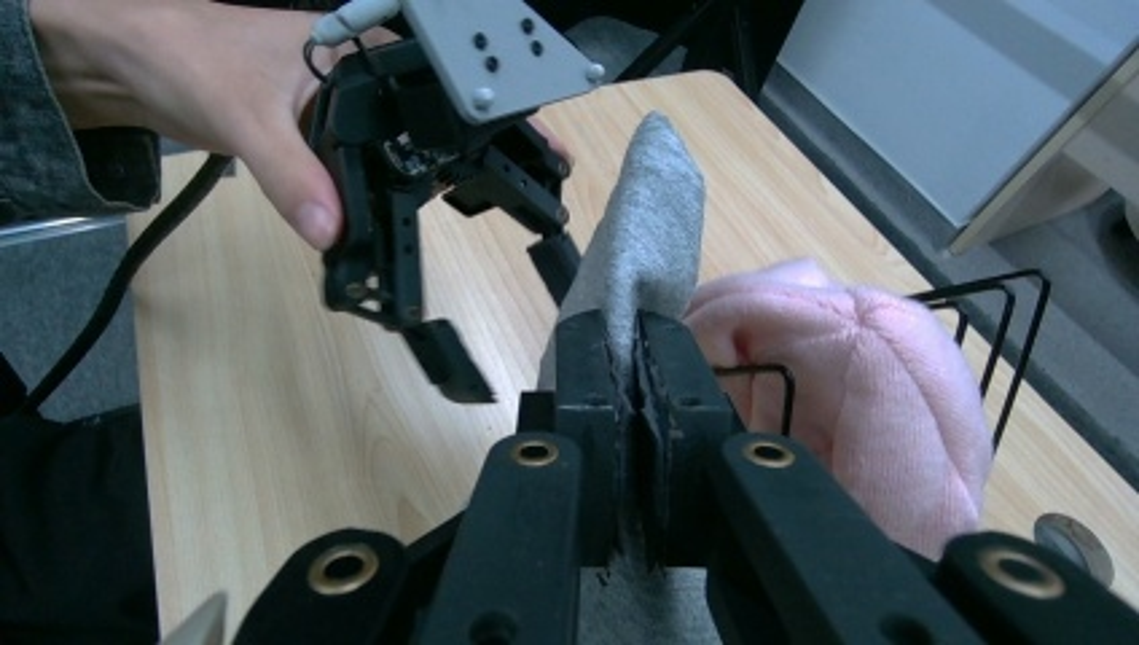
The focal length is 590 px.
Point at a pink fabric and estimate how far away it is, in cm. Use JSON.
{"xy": [887, 420], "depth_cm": 19.9}
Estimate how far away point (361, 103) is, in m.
0.203
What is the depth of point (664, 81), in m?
0.637
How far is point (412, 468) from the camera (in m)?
0.355
